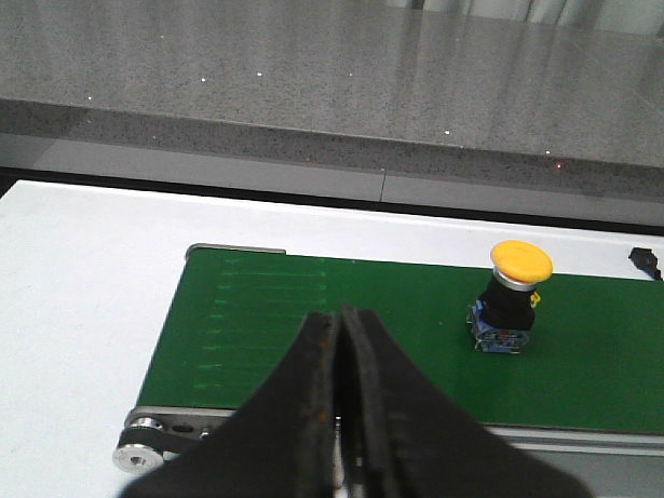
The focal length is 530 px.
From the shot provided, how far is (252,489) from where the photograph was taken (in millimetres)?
56

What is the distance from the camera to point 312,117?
58.8cm

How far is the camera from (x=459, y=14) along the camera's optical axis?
107.4 cm

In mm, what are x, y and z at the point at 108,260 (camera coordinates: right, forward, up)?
(-211, 506, -11)

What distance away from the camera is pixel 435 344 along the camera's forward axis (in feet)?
1.22

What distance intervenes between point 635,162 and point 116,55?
636 mm

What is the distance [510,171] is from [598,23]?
77.7 centimetres

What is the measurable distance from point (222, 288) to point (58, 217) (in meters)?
0.26

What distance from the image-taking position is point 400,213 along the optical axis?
631mm

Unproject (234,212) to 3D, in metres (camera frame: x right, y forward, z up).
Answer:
(-0.109, 0.593, 0.041)

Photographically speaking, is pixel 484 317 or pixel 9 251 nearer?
pixel 484 317

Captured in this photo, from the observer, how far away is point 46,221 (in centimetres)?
54.6

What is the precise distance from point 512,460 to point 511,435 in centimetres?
28.7

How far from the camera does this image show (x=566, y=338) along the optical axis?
0.39 meters

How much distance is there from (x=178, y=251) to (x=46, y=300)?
0.12 meters

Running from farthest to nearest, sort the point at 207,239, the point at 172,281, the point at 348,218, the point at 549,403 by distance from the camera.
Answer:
the point at 348,218 > the point at 207,239 > the point at 172,281 > the point at 549,403

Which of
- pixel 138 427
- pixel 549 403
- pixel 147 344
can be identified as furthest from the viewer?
pixel 147 344

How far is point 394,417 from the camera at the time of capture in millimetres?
74

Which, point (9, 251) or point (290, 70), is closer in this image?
point (9, 251)

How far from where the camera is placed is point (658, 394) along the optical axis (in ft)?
1.16

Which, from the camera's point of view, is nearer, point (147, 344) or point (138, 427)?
point (138, 427)

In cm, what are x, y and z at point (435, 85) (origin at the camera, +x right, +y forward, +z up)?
(14.1, 71.1, 22.2)

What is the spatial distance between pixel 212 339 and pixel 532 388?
0.21m
